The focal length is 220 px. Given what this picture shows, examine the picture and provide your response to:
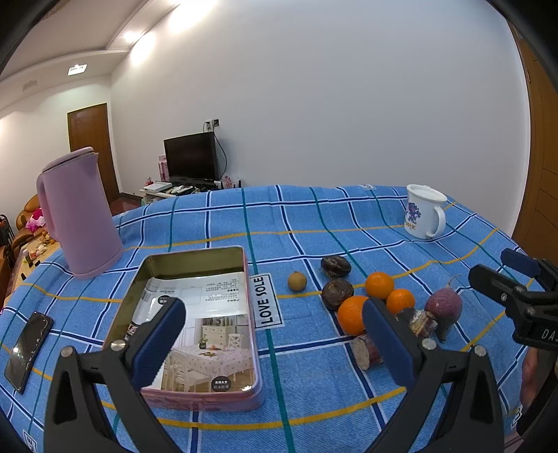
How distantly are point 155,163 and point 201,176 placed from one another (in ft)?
3.733

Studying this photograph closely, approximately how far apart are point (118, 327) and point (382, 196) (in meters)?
0.558

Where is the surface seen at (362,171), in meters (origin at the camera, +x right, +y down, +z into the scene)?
(0.571, -0.430, 1.234)

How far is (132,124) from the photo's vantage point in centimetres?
237.3

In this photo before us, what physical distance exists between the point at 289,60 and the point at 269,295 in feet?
5.099

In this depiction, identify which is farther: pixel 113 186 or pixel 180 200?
pixel 113 186

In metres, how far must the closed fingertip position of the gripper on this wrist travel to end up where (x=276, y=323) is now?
0.113

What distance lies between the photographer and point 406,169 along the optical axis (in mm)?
1068

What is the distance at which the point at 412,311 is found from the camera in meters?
0.180

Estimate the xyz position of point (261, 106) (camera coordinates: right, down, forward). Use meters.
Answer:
(-0.090, -0.992, 1.377)

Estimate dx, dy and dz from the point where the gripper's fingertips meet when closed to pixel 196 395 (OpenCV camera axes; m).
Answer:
(-0.054, 0.076, -0.017)

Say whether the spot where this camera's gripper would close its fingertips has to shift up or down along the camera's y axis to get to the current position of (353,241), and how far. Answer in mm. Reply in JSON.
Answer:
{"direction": "up", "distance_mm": 29}

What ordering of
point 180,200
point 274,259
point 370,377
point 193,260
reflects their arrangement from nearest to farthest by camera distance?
point 370,377
point 193,260
point 274,259
point 180,200

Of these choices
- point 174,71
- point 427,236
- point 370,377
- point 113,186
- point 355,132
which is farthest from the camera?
point 113,186

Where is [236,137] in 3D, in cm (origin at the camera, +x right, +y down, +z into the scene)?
(-30.1, -83.5, 160.7)

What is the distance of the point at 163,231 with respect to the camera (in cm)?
39.6

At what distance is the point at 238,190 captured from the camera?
0.461 meters

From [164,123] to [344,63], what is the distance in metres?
2.018

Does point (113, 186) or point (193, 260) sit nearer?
point (193, 260)

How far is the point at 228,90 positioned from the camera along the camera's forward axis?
1.438 meters

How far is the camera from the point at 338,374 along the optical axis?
0.535ft

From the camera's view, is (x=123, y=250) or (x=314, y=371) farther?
(x=123, y=250)

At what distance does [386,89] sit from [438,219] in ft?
3.511

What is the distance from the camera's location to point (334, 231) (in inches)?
15.97

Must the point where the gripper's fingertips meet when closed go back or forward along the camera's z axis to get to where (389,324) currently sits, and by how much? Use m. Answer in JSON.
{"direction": "back", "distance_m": 0.053}

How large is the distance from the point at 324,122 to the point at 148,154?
7.804ft

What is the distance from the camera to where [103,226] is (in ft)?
0.993
